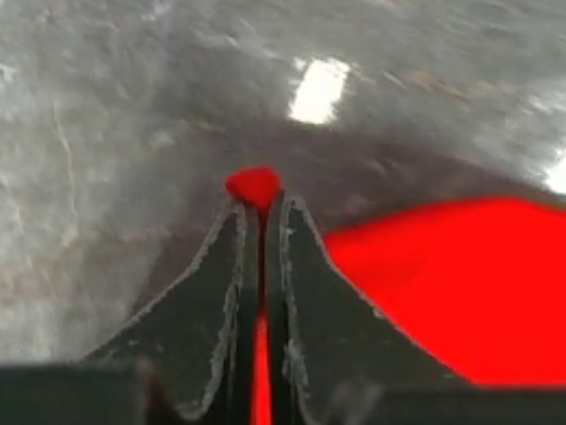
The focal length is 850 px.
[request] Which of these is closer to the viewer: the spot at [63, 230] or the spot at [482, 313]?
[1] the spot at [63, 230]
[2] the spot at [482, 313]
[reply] 1
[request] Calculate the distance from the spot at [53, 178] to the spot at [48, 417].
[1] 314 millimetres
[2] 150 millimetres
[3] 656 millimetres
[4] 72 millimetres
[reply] 2
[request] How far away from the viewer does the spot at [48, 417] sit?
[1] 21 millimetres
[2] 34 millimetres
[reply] 2
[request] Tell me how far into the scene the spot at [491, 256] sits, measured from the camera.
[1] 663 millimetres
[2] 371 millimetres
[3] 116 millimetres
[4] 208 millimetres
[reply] 4
